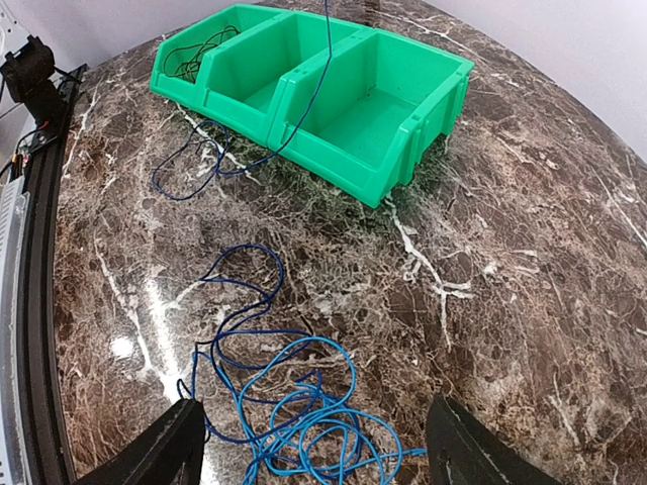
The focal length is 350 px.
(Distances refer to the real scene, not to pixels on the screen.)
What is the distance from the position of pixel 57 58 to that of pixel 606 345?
101.2cm

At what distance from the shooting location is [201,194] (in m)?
0.325

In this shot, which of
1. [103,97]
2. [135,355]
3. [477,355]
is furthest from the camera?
[103,97]

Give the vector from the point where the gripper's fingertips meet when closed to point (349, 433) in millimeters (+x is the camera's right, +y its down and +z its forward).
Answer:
(23, 73, 109)

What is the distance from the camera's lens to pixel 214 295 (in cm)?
26.6

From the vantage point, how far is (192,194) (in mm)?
325

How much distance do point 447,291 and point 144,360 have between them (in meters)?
0.242

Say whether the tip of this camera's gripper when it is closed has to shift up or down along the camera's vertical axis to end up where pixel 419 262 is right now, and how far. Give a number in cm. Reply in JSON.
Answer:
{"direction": "up", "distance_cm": 3.7}

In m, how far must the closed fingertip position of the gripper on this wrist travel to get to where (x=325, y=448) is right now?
0.134

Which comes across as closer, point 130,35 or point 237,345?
point 237,345

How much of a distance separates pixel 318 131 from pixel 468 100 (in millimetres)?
195

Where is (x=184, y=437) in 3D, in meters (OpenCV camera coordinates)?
(-0.035, 0.052, 0.079)

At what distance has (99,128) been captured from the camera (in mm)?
421

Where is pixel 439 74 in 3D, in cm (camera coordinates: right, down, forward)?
(12.8, -17.4, 31.2)

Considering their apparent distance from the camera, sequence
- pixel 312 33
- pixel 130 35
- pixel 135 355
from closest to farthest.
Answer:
pixel 135 355
pixel 312 33
pixel 130 35

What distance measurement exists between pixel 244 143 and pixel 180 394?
10.09 inches

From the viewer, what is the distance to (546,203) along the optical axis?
0.929ft

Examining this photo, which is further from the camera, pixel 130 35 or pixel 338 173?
pixel 130 35

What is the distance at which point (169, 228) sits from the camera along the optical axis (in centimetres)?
30.6

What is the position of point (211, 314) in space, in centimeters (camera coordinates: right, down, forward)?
(-7.9, 5.5, 25.7)

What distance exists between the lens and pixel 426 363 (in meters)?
0.223

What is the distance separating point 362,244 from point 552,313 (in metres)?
0.169

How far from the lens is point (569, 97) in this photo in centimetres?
37.2

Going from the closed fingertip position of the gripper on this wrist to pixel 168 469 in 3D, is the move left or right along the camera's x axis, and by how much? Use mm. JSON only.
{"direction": "left", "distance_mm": 37}

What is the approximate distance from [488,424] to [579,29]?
0.526m

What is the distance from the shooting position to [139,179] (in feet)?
1.145

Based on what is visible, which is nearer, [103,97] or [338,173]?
[338,173]
